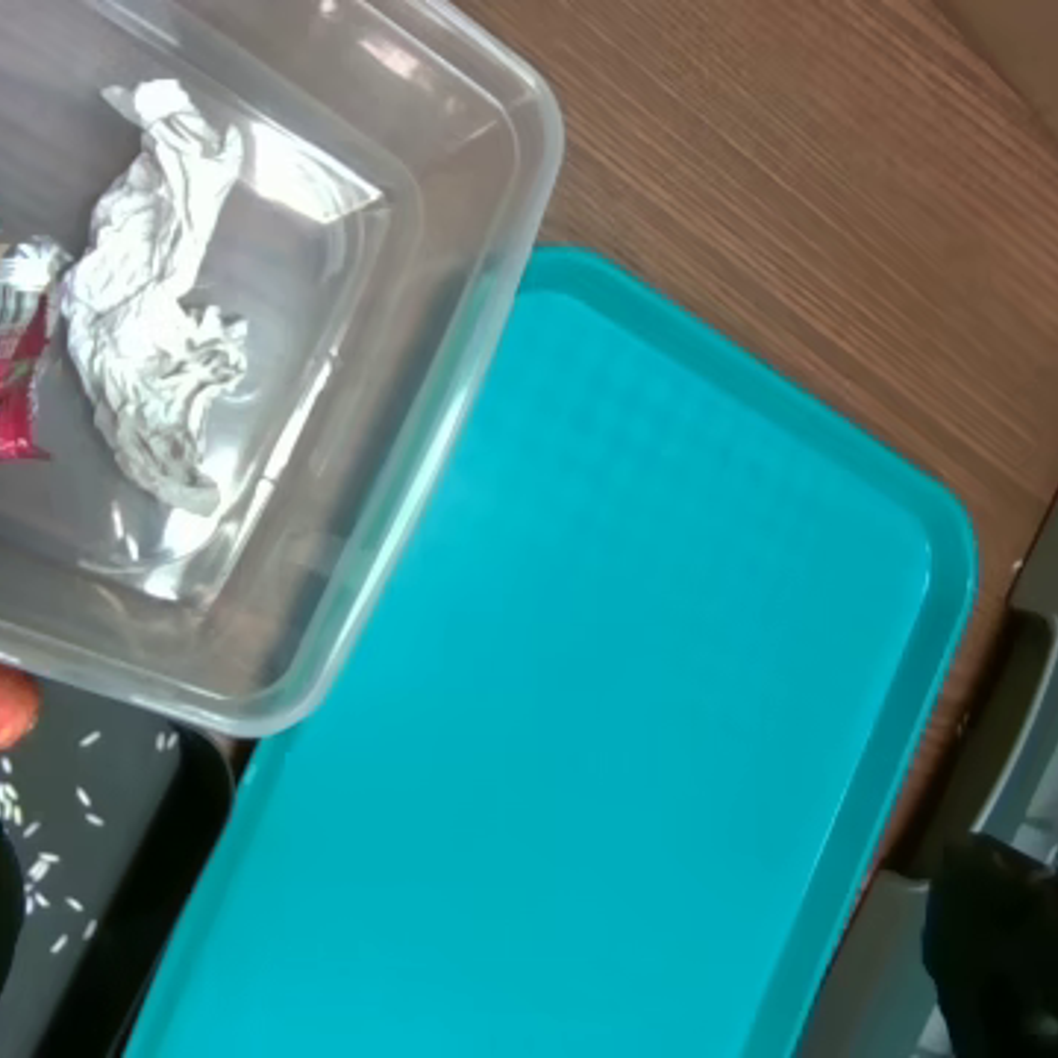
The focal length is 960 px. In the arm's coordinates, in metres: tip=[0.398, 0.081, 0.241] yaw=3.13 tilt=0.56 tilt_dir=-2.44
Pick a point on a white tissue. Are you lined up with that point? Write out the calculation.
White tissue: pixel (157, 351)
Spot straight below the gripper: (154, 564)
Error right in the picture ≈ -0.001 m
Error up in the picture ≈ 0.068 m
Picture right, in the arm's axes = (cos(yaw), sin(yaw)) = (cos(3.13), sin(3.13)) = (-1.000, 0.012)
Picture up, in the arm's axes = (-sin(yaw), cos(yaw)) = (-0.012, -1.000)
Move = error right × picture right + error up × picture up = -0.001 × (-1.000, 0.012) + 0.068 × (-0.012, -1.000) = (0.000, -0.068) m
Goal = tip + move = (0.398, 0.081) + (0.000, -0.068) = (0.398, 0.013) m
Distance to move = √(0.000² + (-0.068)²) = 0.068 m
Lined up (within 0.02 m)? 0.068 ≥ 0.02, so no
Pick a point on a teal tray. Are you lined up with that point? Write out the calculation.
Teal tray: pixel (542, 862)
Spot straight below the gripper: (154, 564)
Error right in the picture ≈ 0.150 m
Error up in the picture ≈ -0.131 m
Picture right, in the arm's axes = (cos(yaw), sin(yaw)) = (cos(3.13), sin(3.13)) = (-1.000, 0.012)
Picture up, in the arm's axes = (-sin(yaw), cos(yaw)) = (-0.012, -1.000)
Move = error right × picture right + error up × picture up = 0.150 × (-1.000, 0.012) + (-0.131) × (-0.012, -1.000) = (-0.148, 0.133) m
Goal = tip + move = (0.398, 0.081) + (-0.148, 0.133) = (0.250, 0.214) m
Distance to move = √((-0.148)² + 0.133²) = 0.199 m
Lined up (within 0.02 m)? 0.199 ≥ 0.02, so no
